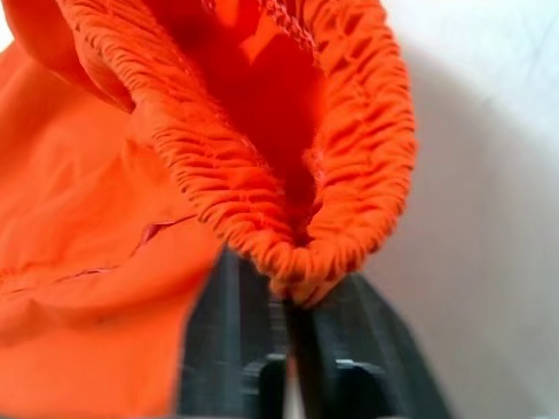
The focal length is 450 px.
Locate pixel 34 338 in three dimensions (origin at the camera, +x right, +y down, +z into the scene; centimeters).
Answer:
(-11.0, 5.8, 19.4)

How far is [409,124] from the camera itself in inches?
2.77

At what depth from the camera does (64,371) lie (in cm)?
17.7

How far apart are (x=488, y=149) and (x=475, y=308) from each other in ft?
0.177

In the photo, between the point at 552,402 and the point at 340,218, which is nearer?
the point at 340,218

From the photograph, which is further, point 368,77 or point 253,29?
point 253,29

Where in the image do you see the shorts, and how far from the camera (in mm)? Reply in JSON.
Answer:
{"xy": [112, 223], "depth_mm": 205}

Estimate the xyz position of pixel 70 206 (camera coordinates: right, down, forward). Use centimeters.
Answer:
(-10.5, -0.2, 21.9)

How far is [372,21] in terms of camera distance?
0.253 feet

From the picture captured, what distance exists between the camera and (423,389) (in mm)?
62

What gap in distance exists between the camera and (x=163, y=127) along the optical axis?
0.243 feet

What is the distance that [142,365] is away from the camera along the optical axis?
0.163m

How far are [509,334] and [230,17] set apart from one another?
126 millimetres

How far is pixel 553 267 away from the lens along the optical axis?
14.0 cm

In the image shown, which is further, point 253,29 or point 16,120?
point 16,120

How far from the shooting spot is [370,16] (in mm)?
77

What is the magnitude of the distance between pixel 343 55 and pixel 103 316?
0.145 m
